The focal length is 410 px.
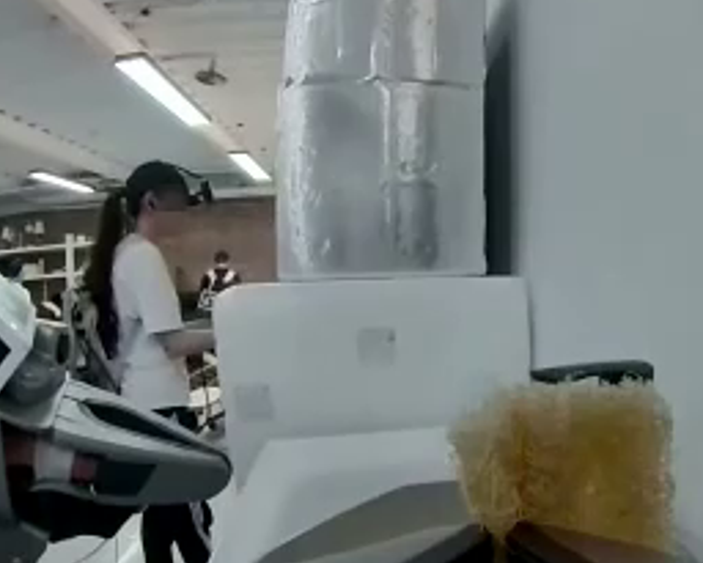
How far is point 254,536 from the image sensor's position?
15.50 inches

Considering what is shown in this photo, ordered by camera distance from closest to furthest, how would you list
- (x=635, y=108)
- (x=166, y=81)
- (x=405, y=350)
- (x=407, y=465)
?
(x=635, y=108) < (x=407, y=465) < (x=405, y=350) < (x=166, y=81)

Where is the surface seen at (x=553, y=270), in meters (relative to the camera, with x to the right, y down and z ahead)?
(0.291, -0.021, 0.559)

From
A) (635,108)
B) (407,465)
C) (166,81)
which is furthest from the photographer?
(166,81)

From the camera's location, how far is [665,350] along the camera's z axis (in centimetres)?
30.5

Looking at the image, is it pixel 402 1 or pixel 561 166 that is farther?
pixel 402 1

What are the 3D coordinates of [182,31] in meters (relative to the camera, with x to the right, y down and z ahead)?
(-1.243, -1.678, 2.766)

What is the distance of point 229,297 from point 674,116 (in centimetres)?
64.3

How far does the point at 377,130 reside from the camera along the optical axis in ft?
2.367

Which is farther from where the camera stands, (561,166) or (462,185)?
(462,185)

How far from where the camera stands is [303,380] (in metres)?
0.664

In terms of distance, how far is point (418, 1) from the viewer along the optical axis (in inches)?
28.19

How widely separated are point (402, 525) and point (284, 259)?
0.519 m

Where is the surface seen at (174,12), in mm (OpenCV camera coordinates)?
(-1223, -1680, 2531)

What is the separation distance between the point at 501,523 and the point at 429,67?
0.775 meters

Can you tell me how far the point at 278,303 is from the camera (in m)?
0.673

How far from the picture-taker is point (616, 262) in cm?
39.4

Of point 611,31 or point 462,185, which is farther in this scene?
point 462,185

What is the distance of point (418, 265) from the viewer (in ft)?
2.365

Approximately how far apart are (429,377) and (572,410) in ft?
1.862

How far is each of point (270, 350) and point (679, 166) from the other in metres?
0.603

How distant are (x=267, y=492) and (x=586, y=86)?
2.134 ft

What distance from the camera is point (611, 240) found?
408 millimetres
